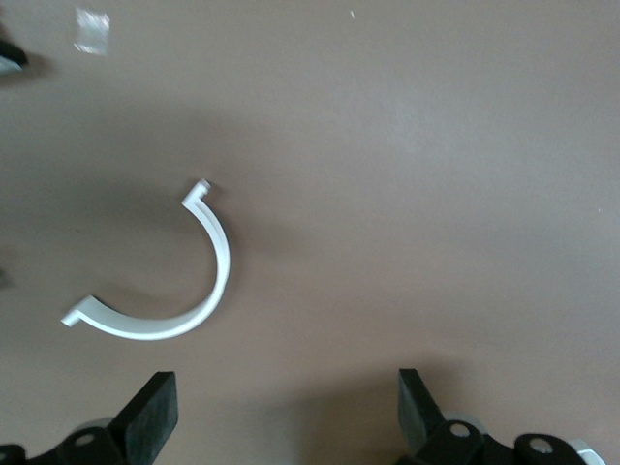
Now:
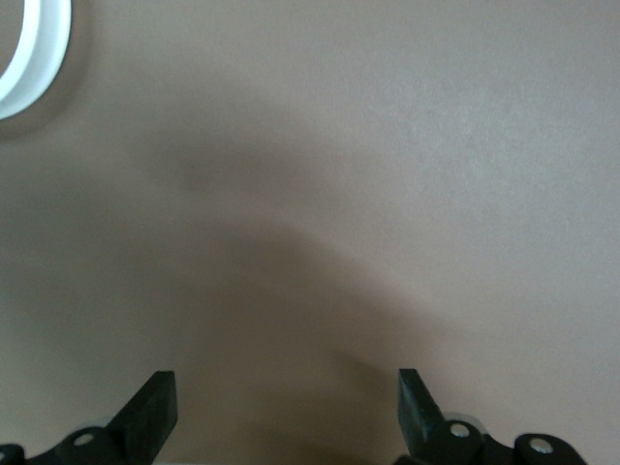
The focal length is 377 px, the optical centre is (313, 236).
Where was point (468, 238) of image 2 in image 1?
[467, 319]
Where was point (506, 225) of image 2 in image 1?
[486, 308]
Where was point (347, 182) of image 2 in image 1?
[398, 307]
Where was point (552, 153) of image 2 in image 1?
[502, 269]
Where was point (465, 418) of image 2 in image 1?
on the gripper
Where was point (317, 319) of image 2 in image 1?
[391, 381]
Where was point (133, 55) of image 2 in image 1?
[266, 270]
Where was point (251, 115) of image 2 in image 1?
[339, 286]
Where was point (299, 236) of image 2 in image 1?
[375, 340]
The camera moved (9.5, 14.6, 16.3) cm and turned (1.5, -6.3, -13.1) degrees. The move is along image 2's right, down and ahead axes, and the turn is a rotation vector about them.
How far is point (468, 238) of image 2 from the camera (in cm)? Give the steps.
Match in image 1: (467, 319)
Lens distortion: small
Corrected for the turn = (467, 319) rotated by (-1.5, 6.3, 13.1) degrees = (493, 373)
Shift in y = 373 - 238 = 135 px
Pixels from centre = 373 - 236 = 137 px
Depth = (focal length · move down - pixels from centre · move ahead) / shift = (377 · 14.6 - 137 · 16.3) / 135 = (5504.2 - 2233.1) / 135 = 3271.1 / 135 = 24.2 cm
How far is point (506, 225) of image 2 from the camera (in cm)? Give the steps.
Match in image 1: (486, 308)
Lens distortion: small
Corrected for the turn = (486, 308) rotated by (-1.5, 6.3, 13.1) degrees = (516, 367)
Shift in y = 367 - 225 = 142 px
Pixels from centre = 367 - 236 = 131 px
Depth = (focal length · move down - pixels from centre · move ahead) / shift = (377 · 14.6 - 131 · 16.3) / 142 = (5504.2 - 2135.3) / 142 = 3368.9 / 142 = 23.7 cm
